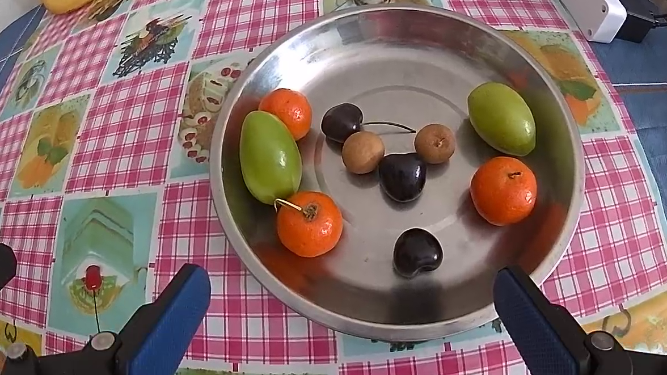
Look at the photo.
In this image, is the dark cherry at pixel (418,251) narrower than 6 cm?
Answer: Yes.
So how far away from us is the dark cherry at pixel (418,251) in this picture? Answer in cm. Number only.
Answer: 18.5
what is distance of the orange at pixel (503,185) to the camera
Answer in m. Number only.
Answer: 0.183
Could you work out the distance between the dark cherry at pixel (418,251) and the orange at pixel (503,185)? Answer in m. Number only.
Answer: 0.061
